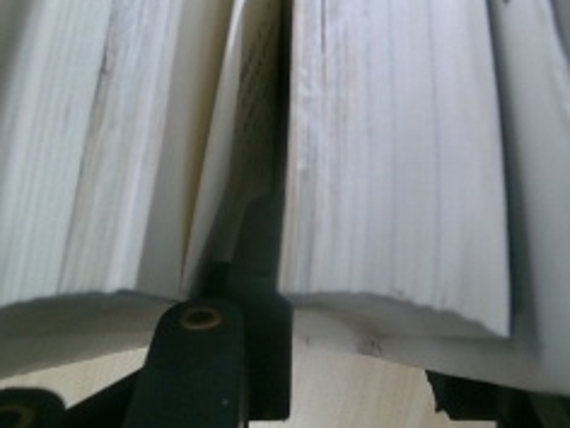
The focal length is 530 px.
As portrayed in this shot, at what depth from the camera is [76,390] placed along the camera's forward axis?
0.828 feet

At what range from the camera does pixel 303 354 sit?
0.790 ft

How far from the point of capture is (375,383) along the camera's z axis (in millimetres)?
232

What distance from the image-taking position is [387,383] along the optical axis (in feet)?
0.758

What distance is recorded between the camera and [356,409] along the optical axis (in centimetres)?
23.2
